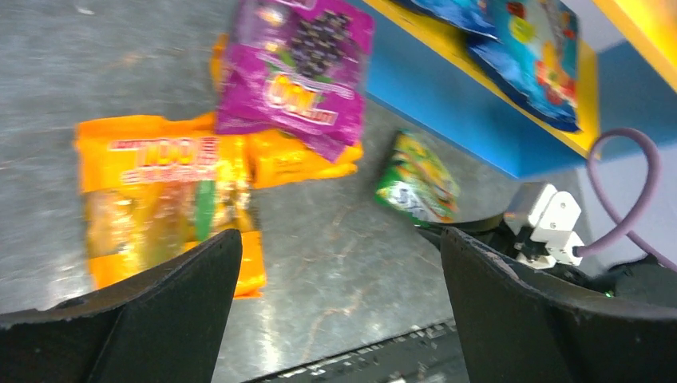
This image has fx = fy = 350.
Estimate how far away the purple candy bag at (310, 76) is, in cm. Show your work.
Real size ~ 12.5 cm
Endpoints: (227, 65), (362, 83)
Size in pixels = sqrt((362 - 227)**2 + (83 - 65)**2) = 136 px
Distance = focal length * real size / size in pixels = 350 * 12.5 / 136 = 32.2 cm
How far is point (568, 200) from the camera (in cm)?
26.7
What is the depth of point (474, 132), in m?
0.576
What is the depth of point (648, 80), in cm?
48.7
